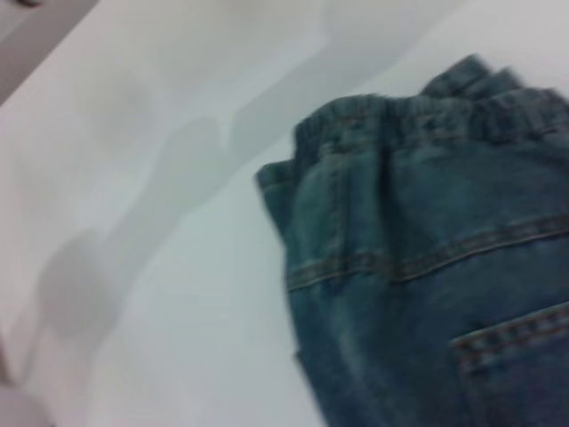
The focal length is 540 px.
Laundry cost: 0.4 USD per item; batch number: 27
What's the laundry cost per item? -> 0.4 USD per item
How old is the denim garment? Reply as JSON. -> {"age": null, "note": "can't tell from the photo"}
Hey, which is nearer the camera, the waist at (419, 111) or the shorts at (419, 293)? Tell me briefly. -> The shorts is closer.
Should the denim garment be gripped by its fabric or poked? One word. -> Gripped
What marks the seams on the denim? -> Lines of lighter, brownish stitching
